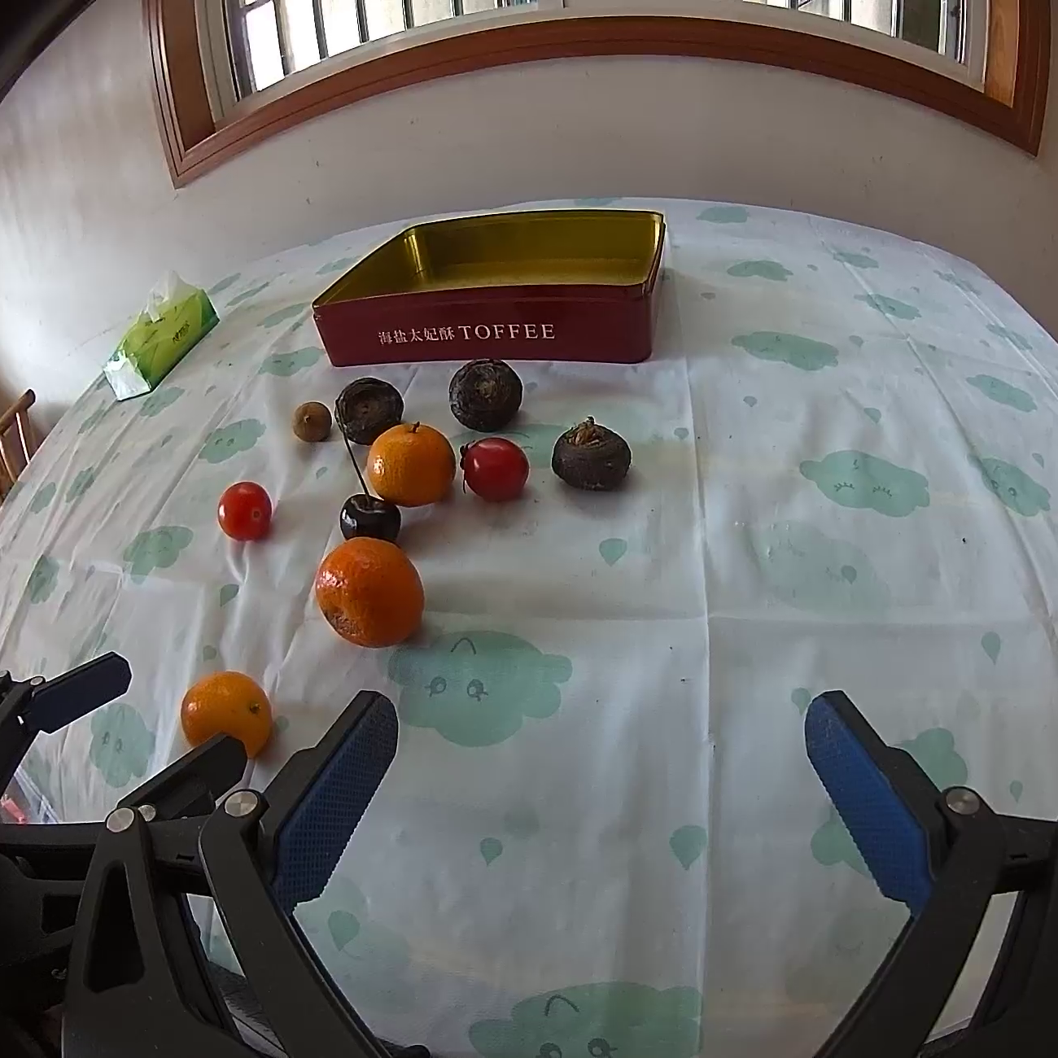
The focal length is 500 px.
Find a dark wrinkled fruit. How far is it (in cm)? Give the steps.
Location: (592, 456)
Edges: (558, 438), (624, 478)
Apparent size = √((624 − 558)² + (478 − 438)²) = 77 px
Physical size ≈ 3.4 cm
Depth = focal length × physical size / apparent size = 500 × 3.4 / 77 = 22.1 cm
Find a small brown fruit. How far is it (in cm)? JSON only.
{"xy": [312, 420], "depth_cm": 24.5}
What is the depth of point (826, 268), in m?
0.392
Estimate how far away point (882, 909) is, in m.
0.112
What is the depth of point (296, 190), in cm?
57.7
